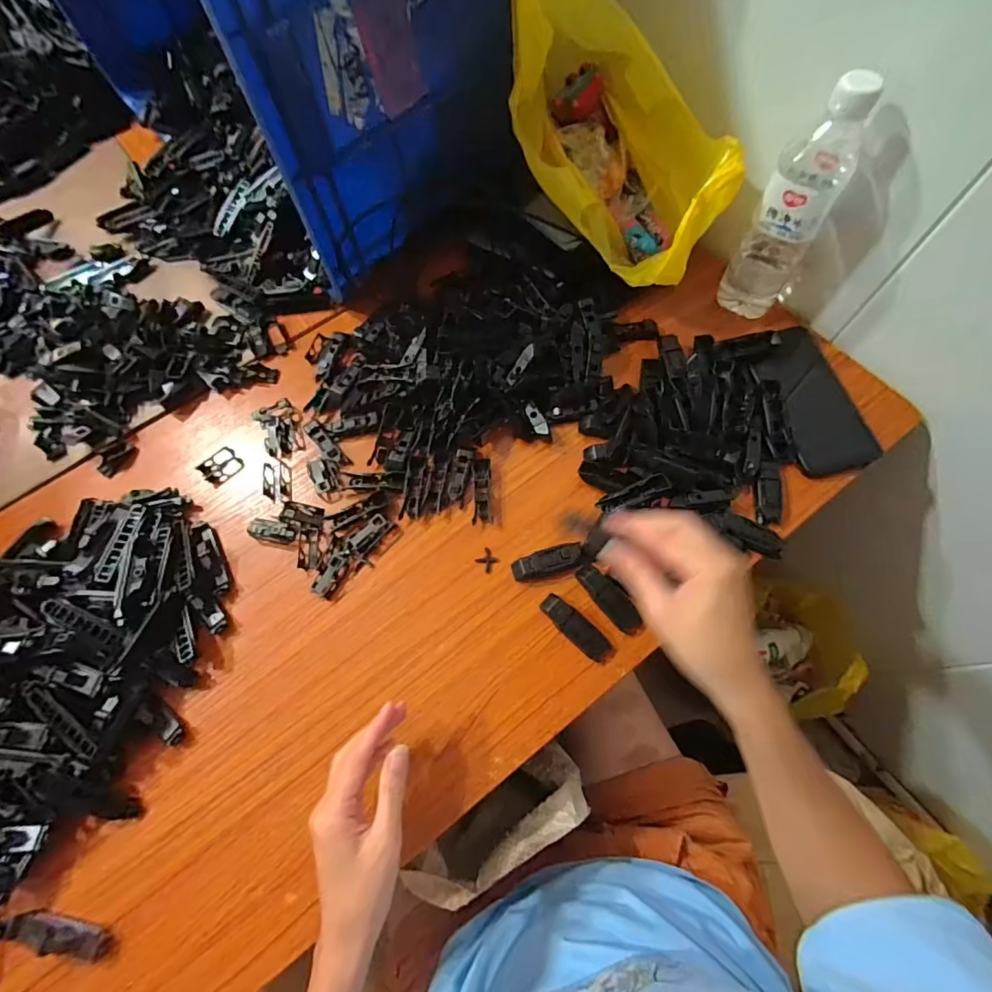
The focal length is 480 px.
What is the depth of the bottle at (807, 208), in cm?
44.2
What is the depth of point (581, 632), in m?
0.410
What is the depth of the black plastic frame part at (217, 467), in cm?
49.7
